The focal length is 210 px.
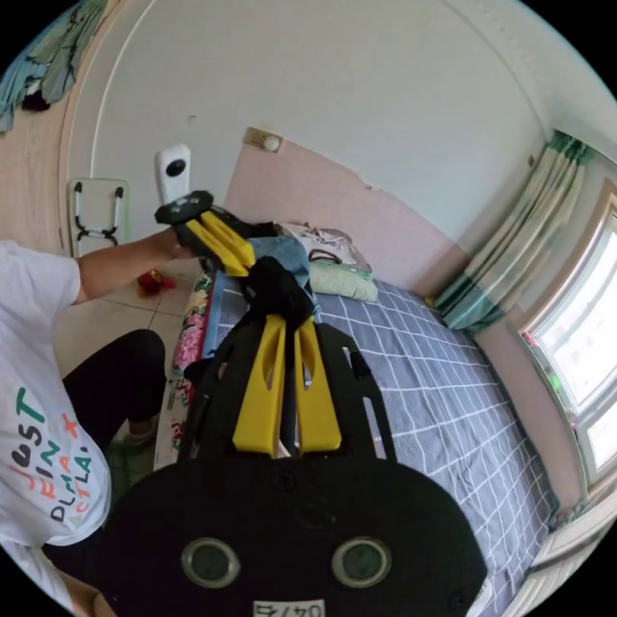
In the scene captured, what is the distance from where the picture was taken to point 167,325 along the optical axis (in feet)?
3.710

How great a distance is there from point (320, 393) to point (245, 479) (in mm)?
40

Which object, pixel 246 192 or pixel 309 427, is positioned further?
pixel 246 192

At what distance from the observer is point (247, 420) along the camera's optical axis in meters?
0.063

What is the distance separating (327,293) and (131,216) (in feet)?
4.228

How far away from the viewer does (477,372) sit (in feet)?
4.291

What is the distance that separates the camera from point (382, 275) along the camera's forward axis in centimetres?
161.8

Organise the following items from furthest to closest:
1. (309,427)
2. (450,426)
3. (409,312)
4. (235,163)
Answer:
(409,312) > (235,163) > (450,426) > (309,427)

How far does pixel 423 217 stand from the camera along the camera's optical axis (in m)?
1.325

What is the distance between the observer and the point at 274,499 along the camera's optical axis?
0.038 metres

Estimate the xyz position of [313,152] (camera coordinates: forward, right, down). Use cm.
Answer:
(97.1, 3.5, -83.4)

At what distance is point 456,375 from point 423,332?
1.189 ft

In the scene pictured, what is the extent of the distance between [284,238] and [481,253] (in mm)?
1681

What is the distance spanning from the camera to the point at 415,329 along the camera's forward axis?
1294 mm

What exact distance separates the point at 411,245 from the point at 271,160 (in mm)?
1133

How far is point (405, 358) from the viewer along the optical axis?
1.016 m

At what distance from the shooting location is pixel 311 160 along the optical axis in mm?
1000

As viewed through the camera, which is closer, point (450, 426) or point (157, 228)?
point (450, 426)

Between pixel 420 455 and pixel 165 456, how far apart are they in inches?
33.10

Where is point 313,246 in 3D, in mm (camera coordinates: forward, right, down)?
(1035, 24, -306)

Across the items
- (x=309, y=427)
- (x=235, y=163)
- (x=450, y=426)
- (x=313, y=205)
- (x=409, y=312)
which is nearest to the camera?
(x=309, y=427)

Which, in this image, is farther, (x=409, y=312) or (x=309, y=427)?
(x=409, y=312)

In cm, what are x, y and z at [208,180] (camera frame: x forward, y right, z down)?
(96.5, -53.4, -69.9)
